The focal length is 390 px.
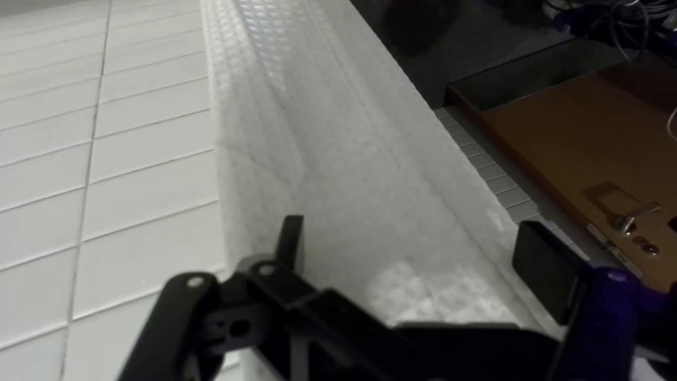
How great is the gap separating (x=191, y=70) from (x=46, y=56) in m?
0.248

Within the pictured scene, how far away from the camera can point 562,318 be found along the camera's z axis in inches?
5.07

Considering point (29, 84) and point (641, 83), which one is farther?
point (641, 83)

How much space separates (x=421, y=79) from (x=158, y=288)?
182.3cm

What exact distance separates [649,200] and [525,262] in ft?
5.128

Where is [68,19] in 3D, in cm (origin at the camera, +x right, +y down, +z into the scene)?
(-45.4, -28.8, 65.2)

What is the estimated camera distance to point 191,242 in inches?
13.00

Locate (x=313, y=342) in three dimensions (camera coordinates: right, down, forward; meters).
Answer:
(-0.006, 0.035, 0.090)

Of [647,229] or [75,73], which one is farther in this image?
[647,229]

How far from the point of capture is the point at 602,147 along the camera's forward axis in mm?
1557

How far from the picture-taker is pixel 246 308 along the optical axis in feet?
0.358

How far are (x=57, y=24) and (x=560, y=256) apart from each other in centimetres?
80.0

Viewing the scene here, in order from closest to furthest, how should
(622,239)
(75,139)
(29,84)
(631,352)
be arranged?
(631,352)
(75,139)
(29,84)
(622,239)

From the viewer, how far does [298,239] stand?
13.5 cm

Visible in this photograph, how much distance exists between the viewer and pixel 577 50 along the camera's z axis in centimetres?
206.8

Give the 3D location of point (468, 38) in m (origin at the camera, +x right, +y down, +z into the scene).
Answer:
(0.622, -0.729, 1.859)

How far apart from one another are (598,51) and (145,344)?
251.8cm

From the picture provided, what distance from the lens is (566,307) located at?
5.01 inches

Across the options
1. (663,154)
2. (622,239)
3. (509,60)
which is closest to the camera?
(622,239)

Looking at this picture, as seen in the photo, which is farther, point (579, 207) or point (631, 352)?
point (579, 207)

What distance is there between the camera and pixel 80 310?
0.991 feet

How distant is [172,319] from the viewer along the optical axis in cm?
9.1

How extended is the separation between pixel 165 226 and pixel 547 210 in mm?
1550
